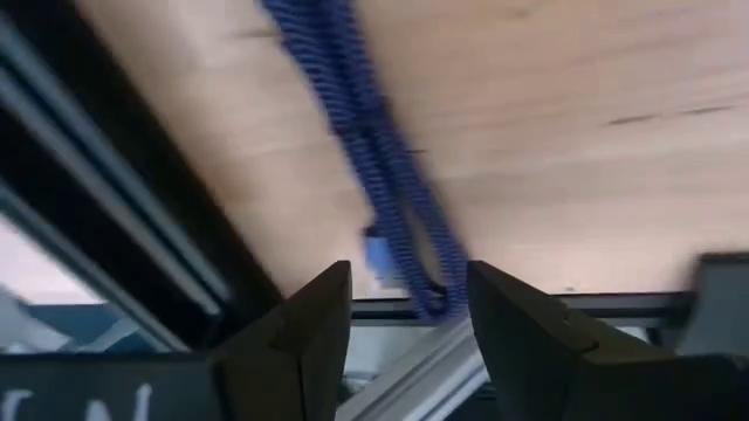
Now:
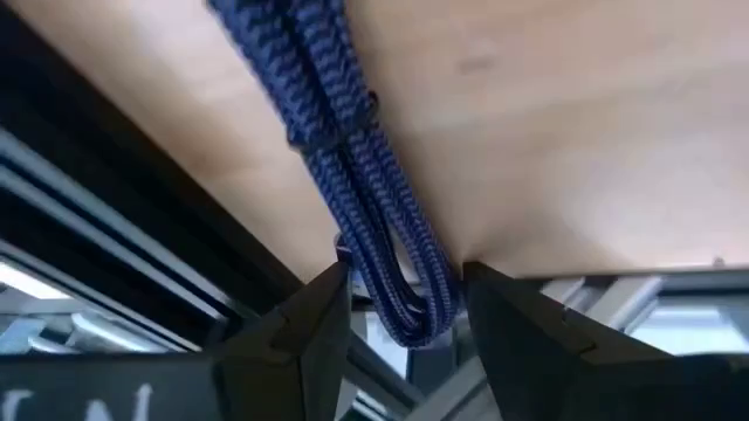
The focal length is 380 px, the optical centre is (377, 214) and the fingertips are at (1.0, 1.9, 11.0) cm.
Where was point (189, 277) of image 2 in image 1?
[200, 269]
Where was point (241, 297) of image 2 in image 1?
[241, 296]
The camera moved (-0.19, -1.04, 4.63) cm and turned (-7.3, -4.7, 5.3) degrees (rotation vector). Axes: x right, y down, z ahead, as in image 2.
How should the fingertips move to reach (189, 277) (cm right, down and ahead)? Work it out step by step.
Same point in image 1: (200, 269)
Lens distortion: small
Without the rotation = (200, 269) rotated by (7.3, 4.7, -5.3) degrees = (242, 233)
Disparity in x = 242 - 189 = 53 px
Pixels from centre = 242 - 377 = -135 px
Depth = (focal length * move right - pixels from centre * move ahead) / disparity = (380 * (-0.19) - (-135) * 4.63) / 53 = (-72.2 - (-625.05)) / 53 = 552.85 / 53 = 10.4 cm
Right of the camera = (x - centre x) * depth / focal length = (189 - 377) * 10.4 / 380 = -5.1 cm
Down from the camera = (y - centre y) * depth / focal length = (277 - 214) * 10.4 / 380 = 1.7 cm
From the fingertips = (right, down, depth) - fingertips = (-5.1, 1.7, 10.4) - (1.0, 1.9, 11.0) = (-6.1, -0.2, -0.6) cm
Between the fingers? no
